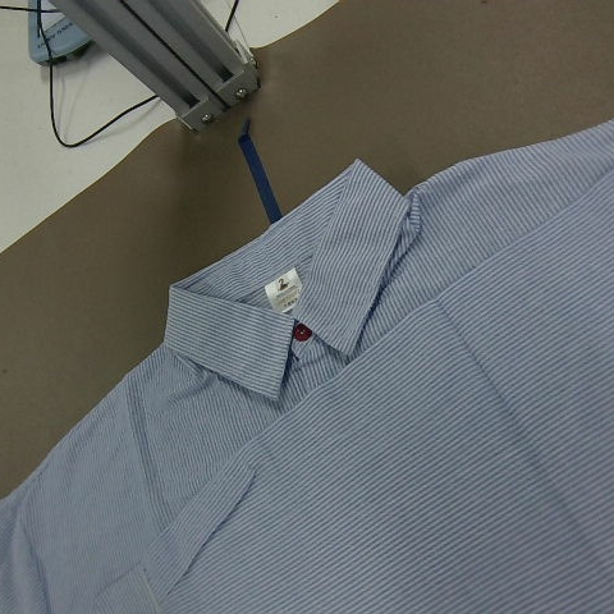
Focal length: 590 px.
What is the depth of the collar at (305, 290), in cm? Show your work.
Real size ≈ 17.4 cm
Edge pixels: (198, 363), (417, 215)
Apparent size = √((417 - 198)² + (363 - 215)²) = 264 px
Distance from the camera = focal length × real size / apparent size = 590 × 17.4 / 264 = 38.9 cm
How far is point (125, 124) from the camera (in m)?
0.677
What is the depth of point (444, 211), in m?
0.358
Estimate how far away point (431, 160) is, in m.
0.370
